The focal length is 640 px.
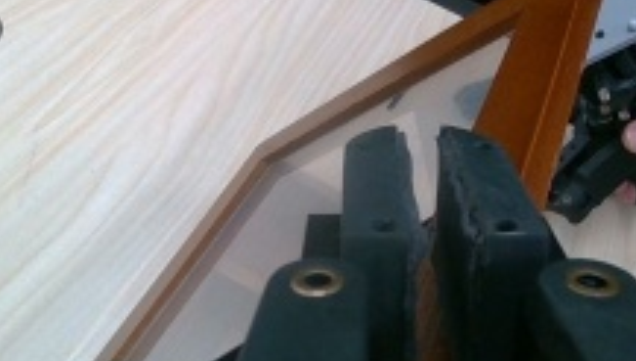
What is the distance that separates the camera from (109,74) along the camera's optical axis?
41.4cm

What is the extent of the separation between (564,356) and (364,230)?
28 millimetres

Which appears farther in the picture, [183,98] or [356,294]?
[183,98]

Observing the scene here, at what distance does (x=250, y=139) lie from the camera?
40.7 cm

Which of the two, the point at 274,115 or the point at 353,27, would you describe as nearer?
the point at 274,115

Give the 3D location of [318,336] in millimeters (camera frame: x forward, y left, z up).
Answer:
(64, 0, -15)

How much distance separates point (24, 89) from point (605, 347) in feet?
1.305

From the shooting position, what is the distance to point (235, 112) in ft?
1.371

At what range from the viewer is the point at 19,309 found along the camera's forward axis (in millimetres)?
316

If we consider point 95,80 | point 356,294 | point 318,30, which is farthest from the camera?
point 318,30

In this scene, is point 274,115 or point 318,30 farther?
point 318,30

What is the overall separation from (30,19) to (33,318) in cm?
21.5

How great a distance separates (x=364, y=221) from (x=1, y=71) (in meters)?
0.381

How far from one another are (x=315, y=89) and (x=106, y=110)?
0.138 metres

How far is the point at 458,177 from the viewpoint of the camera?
0.092m

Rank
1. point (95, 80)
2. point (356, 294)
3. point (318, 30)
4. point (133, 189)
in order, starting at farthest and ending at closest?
point (318, 30) → point (95, 80) → point (133, 189) → point (356, 294)

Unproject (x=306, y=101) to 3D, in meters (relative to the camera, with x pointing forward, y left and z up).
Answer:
(0.437, 0.007, 0.055)

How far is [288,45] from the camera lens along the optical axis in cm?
46.6

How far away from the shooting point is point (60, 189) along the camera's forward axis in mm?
358

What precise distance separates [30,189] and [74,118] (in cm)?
5.5

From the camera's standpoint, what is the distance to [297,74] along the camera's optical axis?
0.450 meters

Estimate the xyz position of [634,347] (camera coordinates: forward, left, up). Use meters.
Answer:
(0.060, -0.031, -0.016)

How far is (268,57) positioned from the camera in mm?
455
